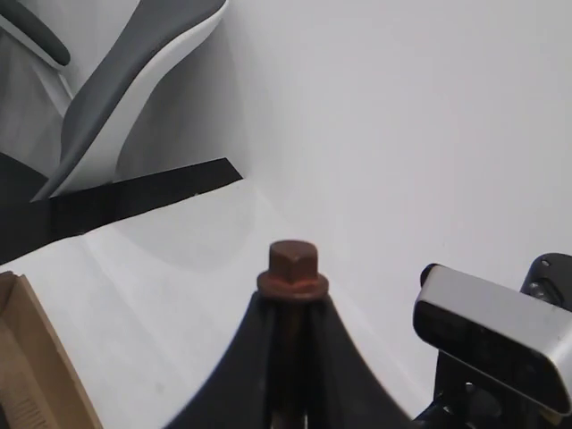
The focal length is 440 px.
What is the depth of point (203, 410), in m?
0.073
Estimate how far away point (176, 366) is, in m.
0.409
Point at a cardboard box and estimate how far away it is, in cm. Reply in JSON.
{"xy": [42, 393], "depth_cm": 32.1}
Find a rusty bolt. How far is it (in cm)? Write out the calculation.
Pixel: (292, 279)
Endpoints: (293, 240), (293, 300)
Apparent size = 300 − 240 = 60 px
Real size ≈ 1.5 cm
Depth = focal length × real size / apparent size = 440 × 1.5 / 60 = 11.0 cm
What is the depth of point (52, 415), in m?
0.313
